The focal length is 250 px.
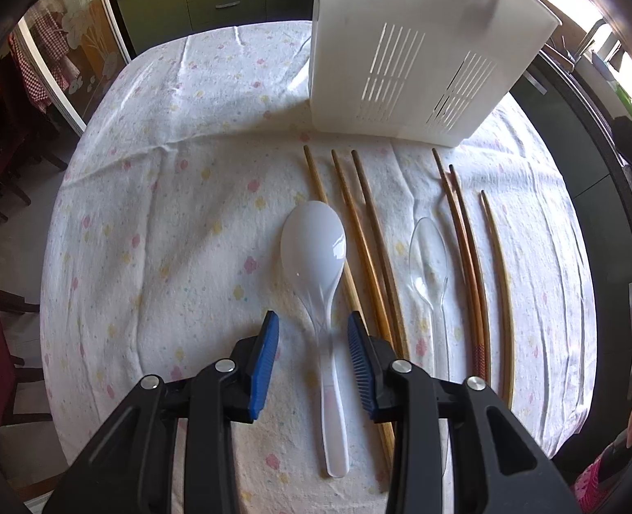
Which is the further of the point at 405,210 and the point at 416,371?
the point at 405,210

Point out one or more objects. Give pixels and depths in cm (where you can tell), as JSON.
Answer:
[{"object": "white slotted utensil holder", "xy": [412, 63], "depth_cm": 10.5}, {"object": "clear plastic spoon", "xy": [429, 259]}, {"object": "flowered tablecloth", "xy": [171, 234], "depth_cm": 14.0}, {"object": "white plastic spoon", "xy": [316, 259], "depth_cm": 13.0}]

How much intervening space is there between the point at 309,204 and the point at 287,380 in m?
0.101

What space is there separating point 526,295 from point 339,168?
0.600 ft

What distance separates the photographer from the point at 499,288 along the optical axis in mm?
152

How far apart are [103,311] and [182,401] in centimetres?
11.4

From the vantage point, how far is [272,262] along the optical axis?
5.55 inches

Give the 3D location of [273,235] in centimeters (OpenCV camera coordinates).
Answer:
(-2.5, -1.3, 14.5)

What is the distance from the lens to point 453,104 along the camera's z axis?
0.133 meters

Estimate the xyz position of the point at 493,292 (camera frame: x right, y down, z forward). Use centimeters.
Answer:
(13.1, 2.6, 15.0)

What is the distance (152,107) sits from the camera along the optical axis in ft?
0.563

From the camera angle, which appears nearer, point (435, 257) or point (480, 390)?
point (480, 390)

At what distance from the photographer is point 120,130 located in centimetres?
16.2

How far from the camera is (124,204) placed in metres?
0.142

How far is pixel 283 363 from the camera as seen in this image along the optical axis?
12.6cm

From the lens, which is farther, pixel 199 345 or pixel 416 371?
pixel 199 345

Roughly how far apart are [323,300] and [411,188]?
10.2 centimetres

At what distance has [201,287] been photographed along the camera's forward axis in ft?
0.435
